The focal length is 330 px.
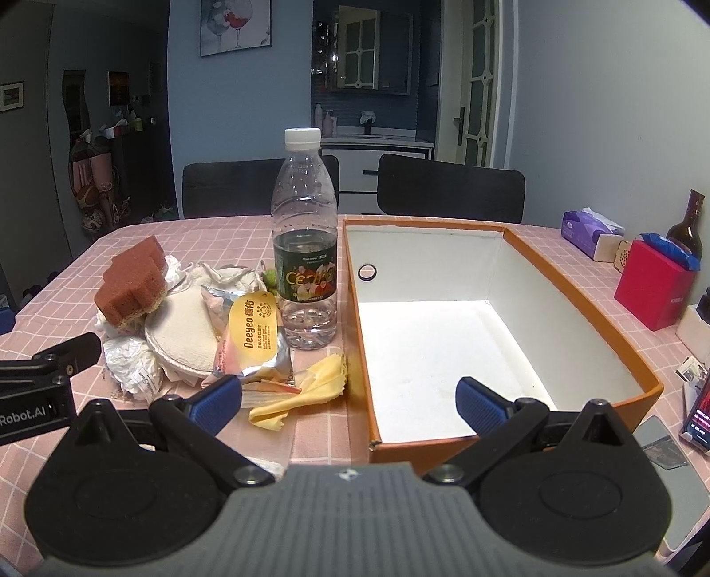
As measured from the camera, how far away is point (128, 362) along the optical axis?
0.857 ft

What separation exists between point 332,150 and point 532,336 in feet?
6.20

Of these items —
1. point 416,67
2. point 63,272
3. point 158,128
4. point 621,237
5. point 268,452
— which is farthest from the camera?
point 158,128

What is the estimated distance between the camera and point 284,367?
0.29m

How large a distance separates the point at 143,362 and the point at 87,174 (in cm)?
294.3

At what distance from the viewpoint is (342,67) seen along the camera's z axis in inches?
79.05

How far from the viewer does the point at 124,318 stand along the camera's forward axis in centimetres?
26.4

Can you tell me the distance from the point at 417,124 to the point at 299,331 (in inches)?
95.23

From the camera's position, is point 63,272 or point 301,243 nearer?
point 301,243

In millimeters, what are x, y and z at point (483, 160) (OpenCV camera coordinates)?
(703, -732, 1535)

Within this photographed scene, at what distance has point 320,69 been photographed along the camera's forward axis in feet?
6.35

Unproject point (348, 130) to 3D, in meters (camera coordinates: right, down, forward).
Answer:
(-0.003, -1.278, 2.285)

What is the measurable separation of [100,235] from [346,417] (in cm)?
296.8

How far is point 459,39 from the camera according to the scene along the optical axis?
1.46m

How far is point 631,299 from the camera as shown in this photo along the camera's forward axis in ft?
1.42

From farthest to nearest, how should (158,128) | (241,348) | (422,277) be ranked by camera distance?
(158,128), (422,277), (241,348)

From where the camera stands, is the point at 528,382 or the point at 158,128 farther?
the point at 158,128

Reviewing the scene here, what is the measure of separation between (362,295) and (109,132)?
309.8cm

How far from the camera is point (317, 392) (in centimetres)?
27.7

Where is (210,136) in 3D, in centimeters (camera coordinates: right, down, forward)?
(-85.2, -100.5, 174.1)

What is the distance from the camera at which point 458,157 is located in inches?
73.45

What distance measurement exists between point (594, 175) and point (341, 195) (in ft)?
5.29

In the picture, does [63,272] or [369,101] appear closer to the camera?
[63,272]
